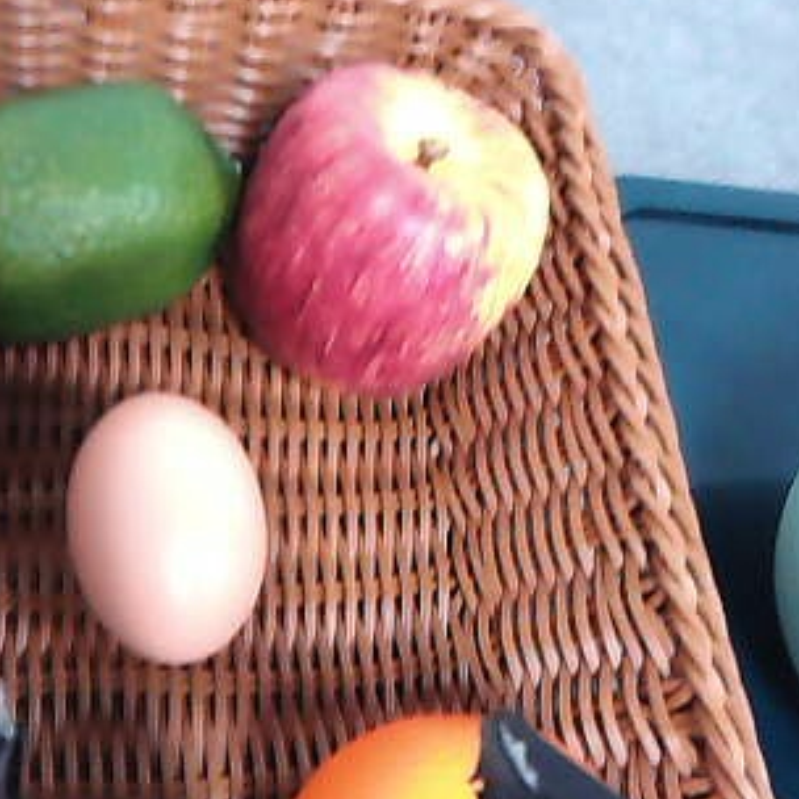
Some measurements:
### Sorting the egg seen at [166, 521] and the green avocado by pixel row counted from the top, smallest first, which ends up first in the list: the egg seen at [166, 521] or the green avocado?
the green avocado

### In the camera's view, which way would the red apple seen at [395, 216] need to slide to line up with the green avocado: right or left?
left

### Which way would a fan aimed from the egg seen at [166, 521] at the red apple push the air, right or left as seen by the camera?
right

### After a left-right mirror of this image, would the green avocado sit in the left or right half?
right

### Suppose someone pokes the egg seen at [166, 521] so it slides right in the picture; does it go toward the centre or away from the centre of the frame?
toward the centre

